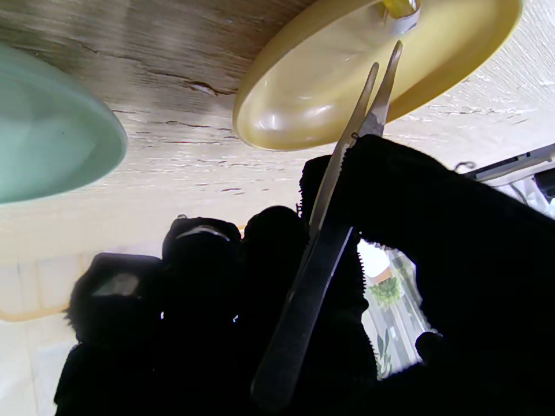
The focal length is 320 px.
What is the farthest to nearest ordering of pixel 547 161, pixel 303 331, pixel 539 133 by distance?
pixel 547 161 > pixel 539 133 > pixel 303 331

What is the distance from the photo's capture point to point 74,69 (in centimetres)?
9.2

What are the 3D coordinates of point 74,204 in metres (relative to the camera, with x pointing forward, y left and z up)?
(0.211, 0.140, 0.003)

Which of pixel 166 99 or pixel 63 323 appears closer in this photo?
pixel 166 99

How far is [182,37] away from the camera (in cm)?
9.3

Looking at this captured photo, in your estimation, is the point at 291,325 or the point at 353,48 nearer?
the point at 291,325

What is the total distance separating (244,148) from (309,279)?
5.08 inches

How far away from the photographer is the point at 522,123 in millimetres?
351

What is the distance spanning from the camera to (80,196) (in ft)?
0.652

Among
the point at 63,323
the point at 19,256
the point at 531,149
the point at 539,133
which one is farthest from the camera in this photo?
the point at 531,149

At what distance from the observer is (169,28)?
0.088 meters

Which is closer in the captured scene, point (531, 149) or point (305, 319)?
point (305, 319)

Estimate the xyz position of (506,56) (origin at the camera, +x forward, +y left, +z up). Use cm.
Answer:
(17.2, -12.2, 8.0)

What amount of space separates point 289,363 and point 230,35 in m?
0.095

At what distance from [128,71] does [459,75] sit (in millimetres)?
136

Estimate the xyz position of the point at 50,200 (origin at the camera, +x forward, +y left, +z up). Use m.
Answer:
(0.191, 0.142, 0.005)

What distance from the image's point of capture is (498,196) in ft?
0.226

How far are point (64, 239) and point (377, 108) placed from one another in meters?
0.321

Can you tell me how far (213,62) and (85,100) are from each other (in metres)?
0.047

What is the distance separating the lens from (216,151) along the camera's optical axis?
190 millimetres

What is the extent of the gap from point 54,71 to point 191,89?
2.14 inches

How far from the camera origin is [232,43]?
3.99 inches

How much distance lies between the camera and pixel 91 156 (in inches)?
4.75
